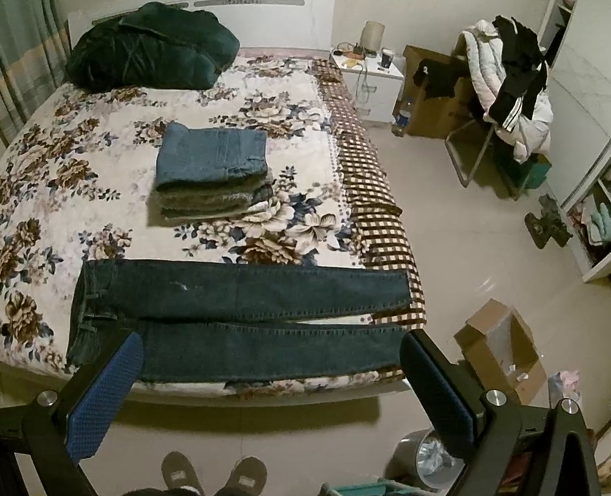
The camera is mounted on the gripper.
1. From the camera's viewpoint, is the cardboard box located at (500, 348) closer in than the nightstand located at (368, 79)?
yes
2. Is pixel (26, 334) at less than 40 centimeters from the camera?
no
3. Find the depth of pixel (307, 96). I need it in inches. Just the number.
48.0
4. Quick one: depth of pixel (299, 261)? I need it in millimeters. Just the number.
751
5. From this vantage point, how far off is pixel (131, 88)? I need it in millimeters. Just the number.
1118
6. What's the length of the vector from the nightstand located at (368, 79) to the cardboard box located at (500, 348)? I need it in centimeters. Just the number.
156.5
